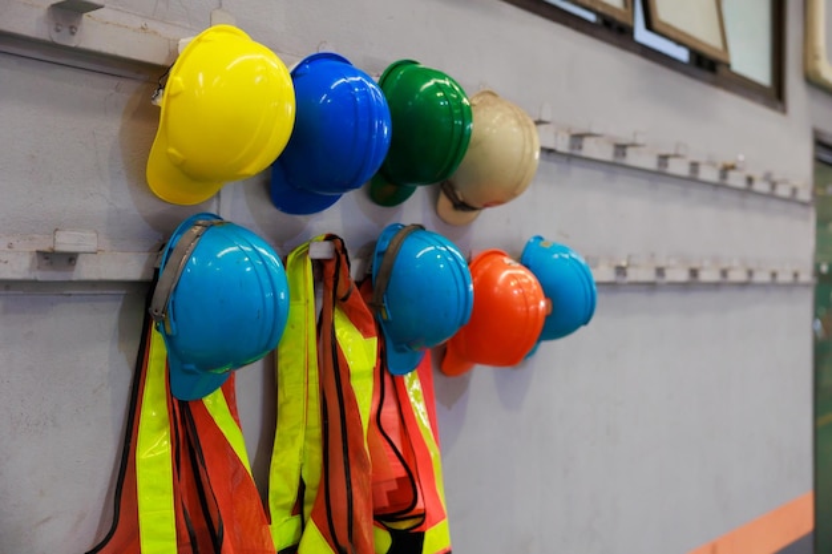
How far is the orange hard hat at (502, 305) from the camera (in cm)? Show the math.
Endpoints: (493, 248), (456, 376)
Real size ≈ 25.0 cm
Size in pixels = sqrt((493 - 456)^2 + (376 - 248)^2) = 133 px
Focal length ≈ 720 px
Distance from the camera = focal length * real size / size in pixels = 720 * 25.0 / 133 = 135.3 cm
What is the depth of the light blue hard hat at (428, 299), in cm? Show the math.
Endpoints: (407, 224), (407, 374)
Real size ≈ 24.8 cm
Size in pixels = 374 - 224 = 150 px
Distance from the camera = focal length * real size / size in pixels = 720 * 24.8 / 150 = 119.0 cm
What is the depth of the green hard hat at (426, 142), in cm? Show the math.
Endpoints: (410, 59), (394, 206)
Real size ≈ 23.9 cm
Size in pixels = sqrt((410 - 394)^2 + (206 - 59)^2) = 148 px
Distance from the camera = focal length * real size / size in pixels = 720 * 23.9 / 148 = 116.3 cm
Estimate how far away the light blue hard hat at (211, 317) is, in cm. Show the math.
Endpoints: (202, 212), (202, 398)
Real size ≈ 23.8 cm
Size in pixels = 398 - 212 = 186 px
Distance from the camera = focal length * real size / size in pixels = 720 * 23.8 / 186 = 92.1 cm
